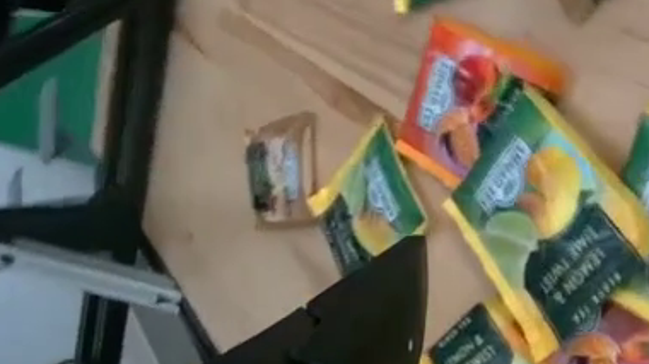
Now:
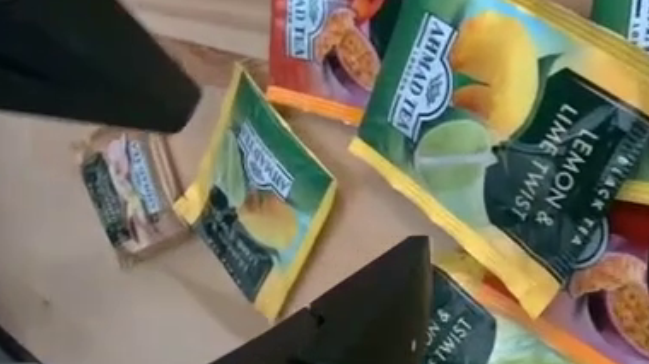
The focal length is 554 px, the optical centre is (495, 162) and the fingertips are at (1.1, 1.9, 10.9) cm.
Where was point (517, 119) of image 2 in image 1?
[557, 226]
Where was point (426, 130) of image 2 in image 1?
[497, 212]
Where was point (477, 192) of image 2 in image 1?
[520, 265]
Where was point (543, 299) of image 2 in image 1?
[547, 351]
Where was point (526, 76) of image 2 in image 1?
[570, 199]
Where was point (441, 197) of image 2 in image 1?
[496, 260]
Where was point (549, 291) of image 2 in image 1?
[551, 346]
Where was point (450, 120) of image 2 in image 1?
[514, 211]
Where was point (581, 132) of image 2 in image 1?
[596, 249]
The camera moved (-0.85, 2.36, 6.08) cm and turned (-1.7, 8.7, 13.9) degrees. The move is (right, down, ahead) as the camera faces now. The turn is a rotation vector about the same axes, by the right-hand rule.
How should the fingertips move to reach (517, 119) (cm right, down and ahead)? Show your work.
In image 1: (557, 226)
Lens distortion: small
Without the rotation = (557, 226) rotated by (1.7, -8.7, -13.9) degrees = (485, 203)
Disparity in y = 203 - 119 = 84 px
Pixels from centre = 203 - 162 = 41 px
Depth = (focal length × move down - pixels from centre × move ahead) / disparity = (554 × 2.36 - 41 × 6.08) / 84 = (1307.44 - 249.28) / 84 = 1058.16 / 84 = 12.6 cm
Right of the camera = (x - centre x) × depth / focal length = (517 - 495) × 12.6 / 554 = 0.5 cm
Down from the camera = (y - centre y) × depth / focal length = (119 - 162) × 12.6 / 554 = -1.0 cm
From the fingertips = (right, down, depth) - fingertips = (0.5, -1.0, 12.6) - (1.1, 1.9, 10.9) = (-0.6, -2.9, 1.7) cm
Between the fingers? no
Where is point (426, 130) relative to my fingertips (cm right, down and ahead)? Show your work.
In image 1: (497, 212)
Lens distortion: small
Without the rotation = (497, 212) rotated by (1.7, -8.7, -13.9) degrees = (423, 204)
Disparity in y = 204 - 130 = 74 px
Pixels from centre = 204 - 162 = 42 px
Depth = (focal length × move down - pixels from centre × move ahead) / disparity = (554 × 2.36 - 42 × 6.08) / 74 = (1307.44 - 255.36) / 74 = 1052.08 / 74 = 14.2 cm
Right of the camera = (x - centre x) × depth / focal length = (426 - 495) × 14.2 / 554 = -1.8 cm
Down from the camera = (y - centre y) × depth / focal length = (130 - 162) × 14.2 / 554 = -0.8 cm
From the fingertips = (right, down, depth) - fingertips = (-1.8, -0.8, 14.2) - (1.1, 1.9, 10.9) = (-2.9, -2.7, 3.3) cm
Between the fingers? no
